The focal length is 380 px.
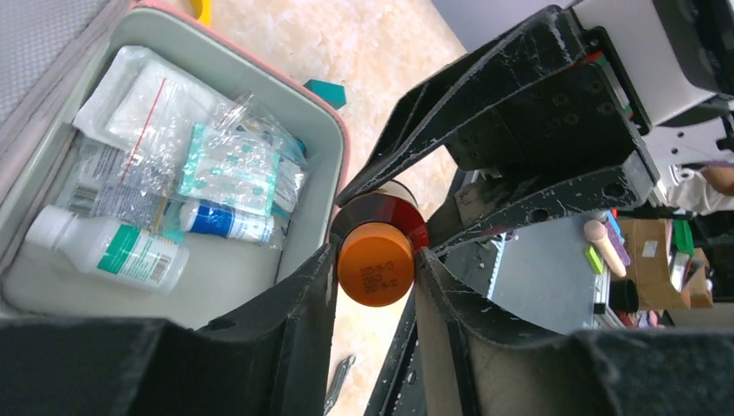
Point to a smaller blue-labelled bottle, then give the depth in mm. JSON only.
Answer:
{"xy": [227, 221], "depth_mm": 340}

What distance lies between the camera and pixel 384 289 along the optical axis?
0.453 feet

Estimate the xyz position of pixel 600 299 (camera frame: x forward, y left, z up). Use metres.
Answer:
(0.924, -0.566, -0.227)

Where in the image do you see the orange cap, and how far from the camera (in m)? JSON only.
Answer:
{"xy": [374, 269], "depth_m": 0.136}

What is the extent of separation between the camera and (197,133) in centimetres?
32.0

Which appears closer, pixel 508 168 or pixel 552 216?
pixel 552 216

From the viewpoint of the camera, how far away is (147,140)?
12.24 inches

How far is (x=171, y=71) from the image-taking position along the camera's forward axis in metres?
0.330

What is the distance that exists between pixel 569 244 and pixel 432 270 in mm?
874

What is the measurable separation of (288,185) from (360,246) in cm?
28.4

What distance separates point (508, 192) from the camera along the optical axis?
0.613 feet

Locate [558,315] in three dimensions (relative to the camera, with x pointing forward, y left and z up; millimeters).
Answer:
(774, -387, -222)

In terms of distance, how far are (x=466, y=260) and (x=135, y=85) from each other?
1.641 feet

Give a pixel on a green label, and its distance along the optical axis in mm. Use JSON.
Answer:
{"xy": [109, 250], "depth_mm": 270}

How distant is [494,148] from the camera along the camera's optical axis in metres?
0.199

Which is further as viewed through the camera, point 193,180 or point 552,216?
point 193,180

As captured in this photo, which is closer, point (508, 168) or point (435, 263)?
point (435, 263)

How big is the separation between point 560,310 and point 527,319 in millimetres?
138

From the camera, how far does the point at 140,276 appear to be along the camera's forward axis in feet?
0.926

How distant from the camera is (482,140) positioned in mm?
202
